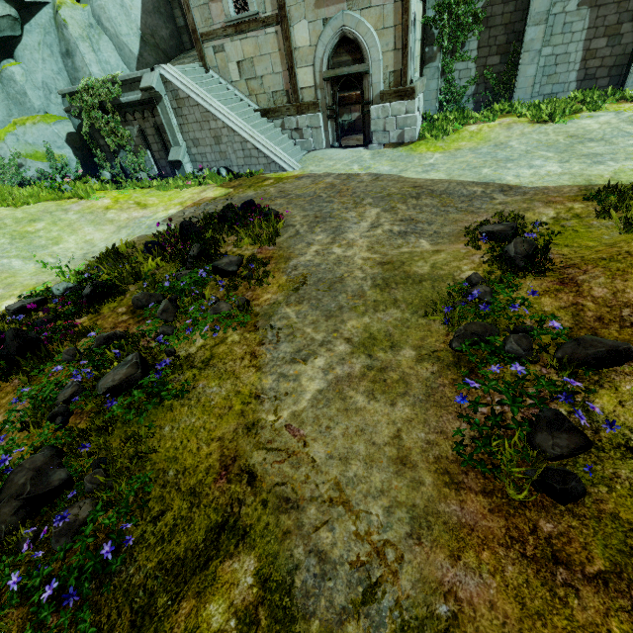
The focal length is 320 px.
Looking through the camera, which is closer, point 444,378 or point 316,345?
point 444,378

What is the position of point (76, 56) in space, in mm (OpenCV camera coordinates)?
(-11036, -11946, 14562)

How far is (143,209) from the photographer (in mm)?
10750

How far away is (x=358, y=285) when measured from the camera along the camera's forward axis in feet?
17.3

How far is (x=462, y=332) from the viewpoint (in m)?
3.75

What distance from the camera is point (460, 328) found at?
12.4 ft

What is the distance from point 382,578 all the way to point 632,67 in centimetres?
1836

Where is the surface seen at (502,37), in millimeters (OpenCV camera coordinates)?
(7547, -11311, 12812)

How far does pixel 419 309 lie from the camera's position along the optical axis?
4.55 meters

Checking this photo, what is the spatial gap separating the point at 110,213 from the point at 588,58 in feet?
61.2

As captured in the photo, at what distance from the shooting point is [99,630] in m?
2.27

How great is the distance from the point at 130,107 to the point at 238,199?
7560 millimetres

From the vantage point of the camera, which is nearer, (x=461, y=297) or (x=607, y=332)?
(x=607, y=332)

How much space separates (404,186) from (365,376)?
22.8 feet

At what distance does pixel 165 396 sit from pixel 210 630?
2.22 meters

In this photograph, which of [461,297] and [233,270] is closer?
[461,297]

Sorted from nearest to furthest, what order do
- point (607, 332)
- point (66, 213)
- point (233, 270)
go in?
point (607, 332) → point (233, 270) → point (66, 213)

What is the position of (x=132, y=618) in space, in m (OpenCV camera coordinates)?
(-1.34, 2.19, 2.29)

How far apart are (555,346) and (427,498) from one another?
2.26 metres

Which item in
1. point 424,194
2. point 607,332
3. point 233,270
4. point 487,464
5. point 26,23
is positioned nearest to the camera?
point 487,464

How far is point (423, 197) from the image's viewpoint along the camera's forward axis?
808 cm

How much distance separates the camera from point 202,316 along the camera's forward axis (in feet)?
17.0

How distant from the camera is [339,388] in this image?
365 centimetres
